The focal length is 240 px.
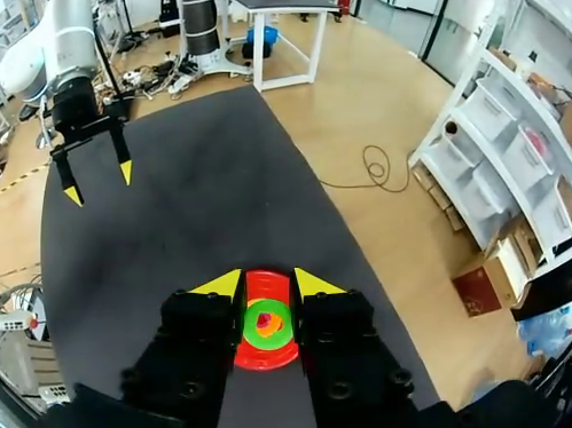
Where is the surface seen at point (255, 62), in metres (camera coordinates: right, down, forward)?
(-0.209, -1.045, 1.432)

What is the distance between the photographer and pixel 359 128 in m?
1.616

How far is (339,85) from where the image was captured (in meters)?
1.841

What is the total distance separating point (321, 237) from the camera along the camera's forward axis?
449 mm

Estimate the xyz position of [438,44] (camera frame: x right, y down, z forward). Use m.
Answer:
(2.178, -2.255, 2.232)

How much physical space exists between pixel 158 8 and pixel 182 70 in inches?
78.82

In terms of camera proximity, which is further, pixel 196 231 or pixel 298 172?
pixel 298 172

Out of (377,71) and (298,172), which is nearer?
(298,172)

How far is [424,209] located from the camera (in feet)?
4.478

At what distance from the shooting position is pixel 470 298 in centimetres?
104.1

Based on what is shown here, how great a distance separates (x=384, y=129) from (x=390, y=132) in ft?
0.160

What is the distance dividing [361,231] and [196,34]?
5.825 feet

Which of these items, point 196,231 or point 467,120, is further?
point 467,120

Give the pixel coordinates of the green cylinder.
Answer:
(268, 325)

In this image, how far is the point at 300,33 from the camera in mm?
2236

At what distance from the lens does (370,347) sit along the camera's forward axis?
69 mm

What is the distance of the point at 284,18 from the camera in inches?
96.27

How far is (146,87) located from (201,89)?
1.817 feet
